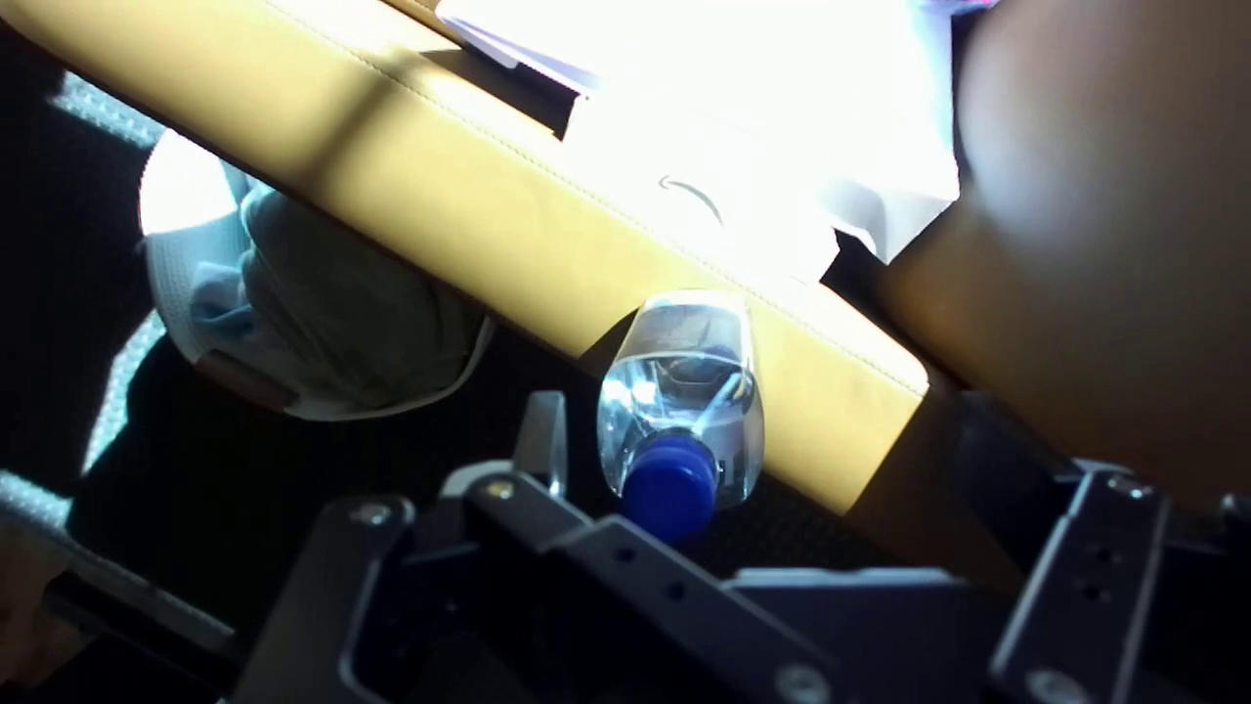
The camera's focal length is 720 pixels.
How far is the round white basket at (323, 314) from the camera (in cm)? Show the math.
True size ≈ 39.2 cm
Edges: (140, 225), (444, 397)
Apparent size = √((444 - 140)² + (397 - 225)²) = 349 px
Depth = focal length · true size / apparent size = 720 · 39.2 / 349 = 80.9 cm
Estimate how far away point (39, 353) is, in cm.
123.1
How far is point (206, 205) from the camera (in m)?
0.859
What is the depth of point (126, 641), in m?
1.341
